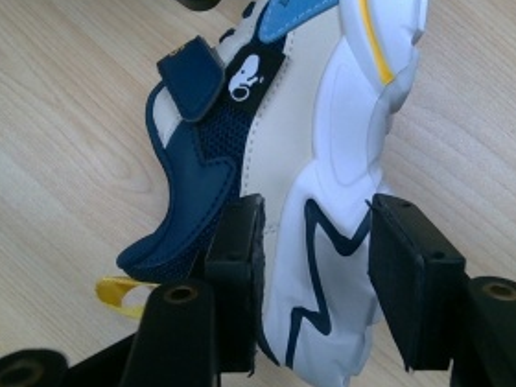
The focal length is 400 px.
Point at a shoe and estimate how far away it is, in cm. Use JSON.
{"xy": [273, 104], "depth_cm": 13.1}
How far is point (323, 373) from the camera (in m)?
0.133
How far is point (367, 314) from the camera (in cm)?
12.3
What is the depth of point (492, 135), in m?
0.207
